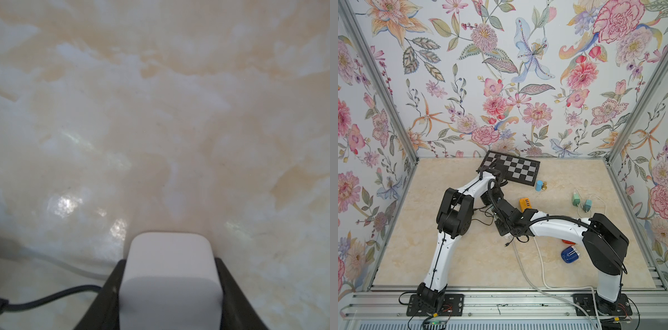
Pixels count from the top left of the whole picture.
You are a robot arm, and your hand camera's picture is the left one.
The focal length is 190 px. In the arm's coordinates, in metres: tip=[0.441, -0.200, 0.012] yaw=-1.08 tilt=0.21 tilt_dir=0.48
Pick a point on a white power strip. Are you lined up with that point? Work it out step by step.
White power strip: at (171, 279)
Spot straight below the gripper: (171, 270)
Offset right in the picture ~ 0.000 m
Offset up in the picture ~ 0.017 m, after correcting for the viewing angle (in raw pixels, the point is below the landing spot)
Picture right, in the arm's axes = (cos(yaw), sin(yaw)) = (cos(-1.08), sin(-1.08)) = (0.471, -0.882)
Picture up, in the arm's axes = (-sin(yaw), cos(yaw)) = (0.882, 0.471)
Move = offset right * picture right + offset up * picture up = 0.000 * (0.471, -0.882) + 0.017 * (0.882, 0.471) = (0.015, 0.008) m
Target = tip + move = (0.441, -0.200) + (0.015, 0.008) = (0.456, -0.192) m
Length of the move = sqrt(0.015**2 + 0.008**2) = 0.017 m
Lined up (within 0.02 m)? 0.017 < 0.02, so yes
